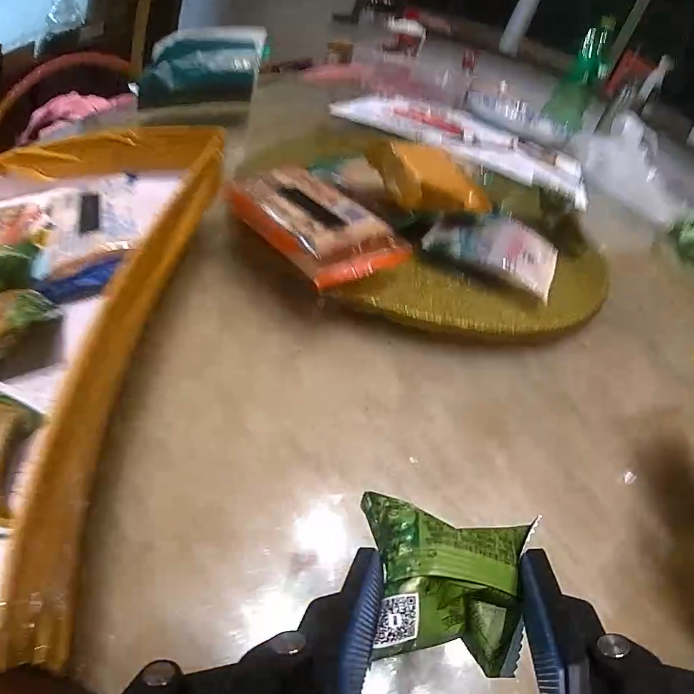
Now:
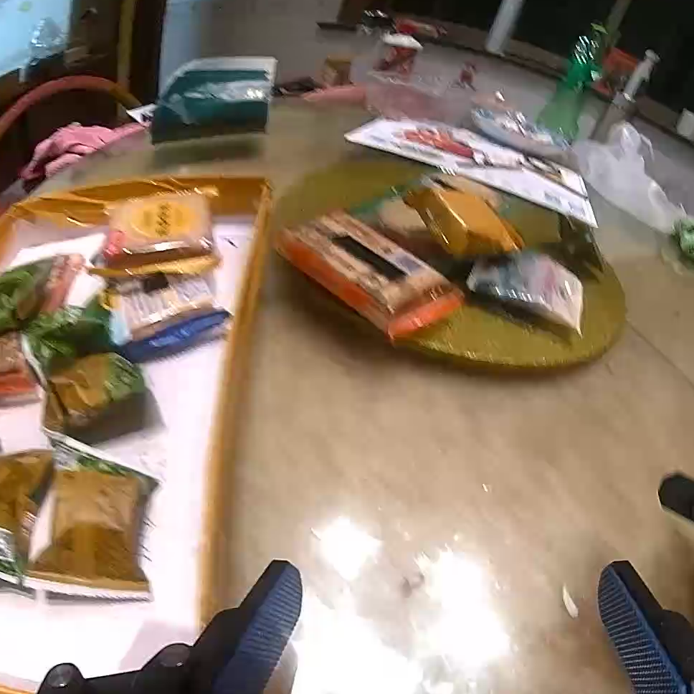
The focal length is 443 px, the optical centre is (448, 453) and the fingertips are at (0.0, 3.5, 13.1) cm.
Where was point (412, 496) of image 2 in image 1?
[321, 463]
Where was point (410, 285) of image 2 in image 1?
[348, 234]
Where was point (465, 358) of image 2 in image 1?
[407, 316]
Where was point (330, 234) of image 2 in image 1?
[275, 185]
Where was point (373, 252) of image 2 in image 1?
[317, 203]
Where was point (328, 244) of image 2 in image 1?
[270, 193]
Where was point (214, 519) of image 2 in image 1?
[55, 449]
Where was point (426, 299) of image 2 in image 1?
[364, 249]
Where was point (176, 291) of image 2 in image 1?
[106, 233]
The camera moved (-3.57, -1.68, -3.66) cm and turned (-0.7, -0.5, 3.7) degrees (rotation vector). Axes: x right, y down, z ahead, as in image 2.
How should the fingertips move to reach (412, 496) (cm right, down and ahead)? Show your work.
Same point in image 1: (321, 463)
Lens distortion: small
Without the rotation = (321, 463) rotated by (0.7, 0.5, -3.7) degrees = (326, 466)
Shift in x = 326 - 412 = -86 px
Pixels from centre = 326 - 448 = -122 px
Depth = (focal length × move right - pixels from centre × move ahead) / shift = (443 × (-3.57) - (-122) × (-3.66)) / (-86) = (-1581.51 - 446.52) / (-86) = -2028.03 / (-86) = 23.6 cm
Right of the camera = (x - centre x) × depth / focal length = (412 - 448) × 23.6 / 443 = -1.9 cm
Down from the camera = (y - centre y) × depth / focal length = (496 - 453) × 23.6 / 443 = 2.3 cm
From the fingertips = (right, down, depth) - fingertips = (-1.9, 2.3, 23.6) - (0.0, 3.5, 13.1) = (-1.9, -1.2, 10.5) cm
Between the fingers? no
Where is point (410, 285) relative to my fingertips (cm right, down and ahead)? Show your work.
Same point in image 1: (348, 234)
Lens distortion: too large to triangulate
Depth by eye ≈ 24.3 cm
Right of the camera ≈ -2.2 cm
Down from the camera ≈ -9.7 cm
From the fingertips = (right, down, depth) - fingertips = (-2.2, -9.7, 24.3) - (0.0, 3.5, 13.1) = (-2.2, -13.2, 11.2) cm
Between the fingers? no
